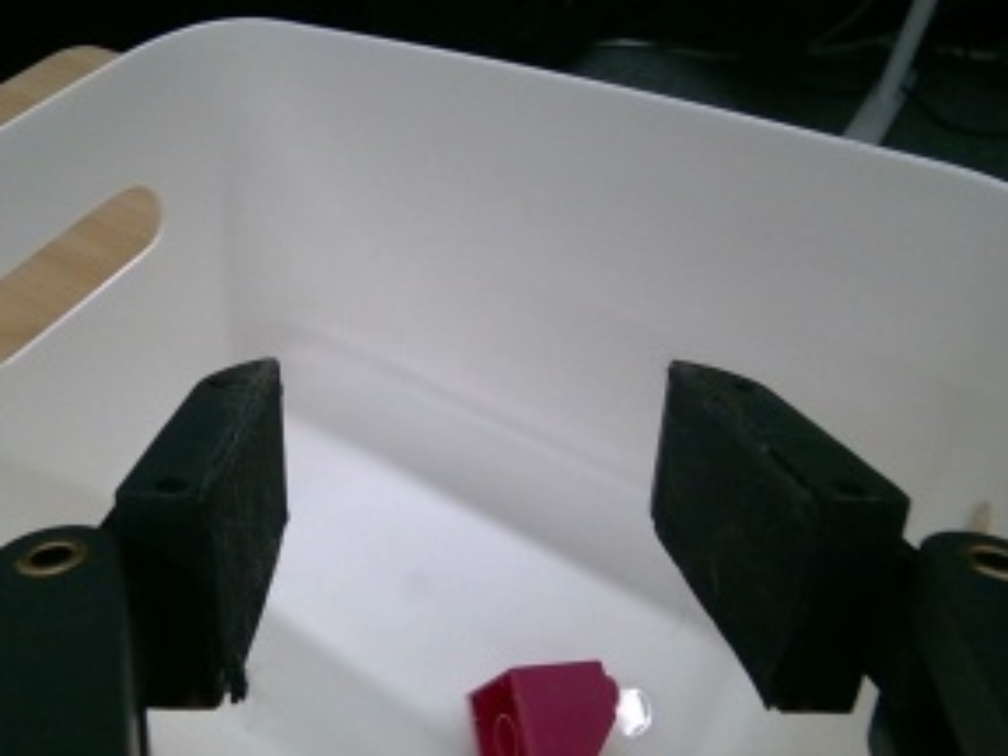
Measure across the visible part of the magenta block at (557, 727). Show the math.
Actual size ≈ 4.2 cm
Opposite edges: (476, 742), (614, 717)
Apparent size = √((614 − 476)² + (742 − 717)²) = 140 px
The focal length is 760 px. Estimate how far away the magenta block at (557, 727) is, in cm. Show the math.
Distance from the camera = focal length × actual size ÷ apparent size = 760 × 4.2 ÷ 140 = 22.8 cm
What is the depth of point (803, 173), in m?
0.180
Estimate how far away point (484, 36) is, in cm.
146.9
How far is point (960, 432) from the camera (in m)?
0.183
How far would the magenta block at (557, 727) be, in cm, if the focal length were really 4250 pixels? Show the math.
Distance from the camera = focal length × actual size ÷ apparent size = 4250 × 4.2 ÷ 140 = 127.5 cm
